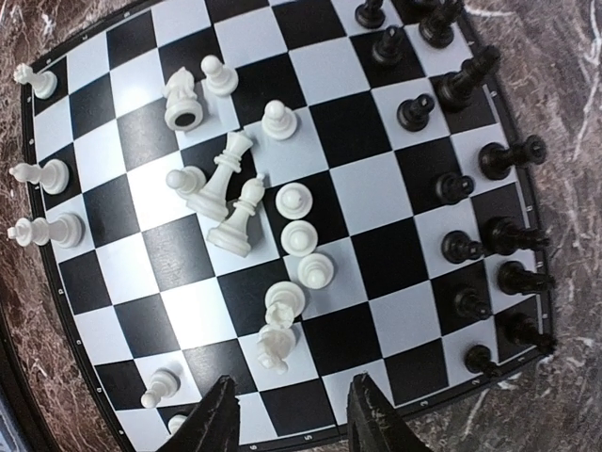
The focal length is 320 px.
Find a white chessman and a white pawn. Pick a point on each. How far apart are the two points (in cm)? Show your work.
White chessman: at (229, 235), depth ≈ 12.9 cm
White pawn: at (278, 121), depth ≈ 13.4 cm
Offset in the image plane ≈ 5.3 cm
Depth offset = 13.4 - 12.9 = 0.5 cm
Distance = √(offset in the image plane² + depth offset²) = √(5.3² + 0.5²) = 5.3 cm
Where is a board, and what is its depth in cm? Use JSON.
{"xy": [151, 298], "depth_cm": 15.0}
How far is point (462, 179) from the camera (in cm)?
12.0
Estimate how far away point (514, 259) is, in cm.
14.0
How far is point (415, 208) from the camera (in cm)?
14.2
